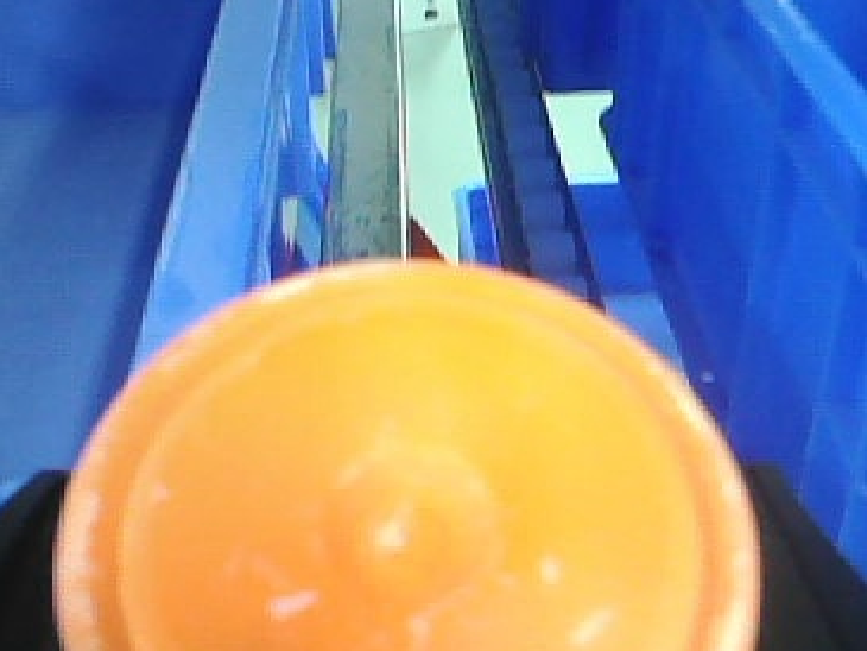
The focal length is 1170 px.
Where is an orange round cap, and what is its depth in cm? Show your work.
Location: (412, 535)
Opposite edges: (58, 545), (756, 545)
Size in pixels = 756 - 58 = 698 px
Physical size: about 4.9 cm
Distance = focal length * physical size / size in pixels = 1170 * 4.9 / 698 = 8.2 cm
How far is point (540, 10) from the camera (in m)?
0.625
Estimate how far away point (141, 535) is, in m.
0.082
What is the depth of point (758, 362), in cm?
37.1
